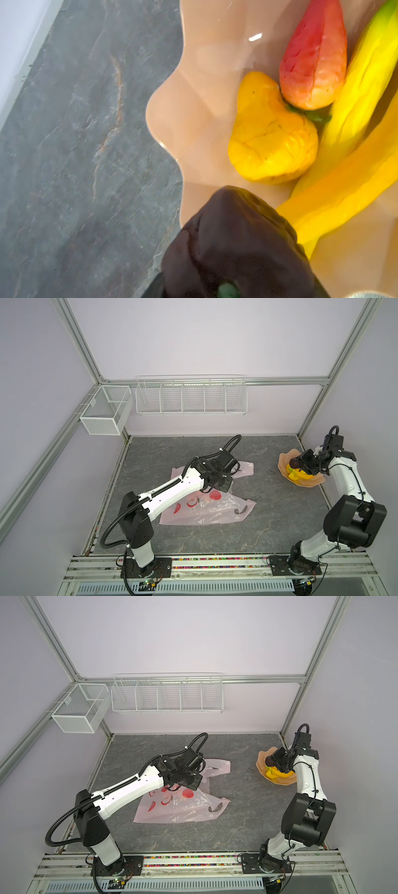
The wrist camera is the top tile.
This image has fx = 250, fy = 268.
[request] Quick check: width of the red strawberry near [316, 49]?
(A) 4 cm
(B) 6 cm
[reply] (A) 4 cm
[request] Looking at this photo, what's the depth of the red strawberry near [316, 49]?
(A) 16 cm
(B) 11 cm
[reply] (A) 16 cm
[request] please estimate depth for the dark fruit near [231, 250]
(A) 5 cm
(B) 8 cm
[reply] (B) 8 cm
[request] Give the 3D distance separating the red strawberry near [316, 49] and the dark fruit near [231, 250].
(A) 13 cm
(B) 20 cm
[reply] (A) 13 cm
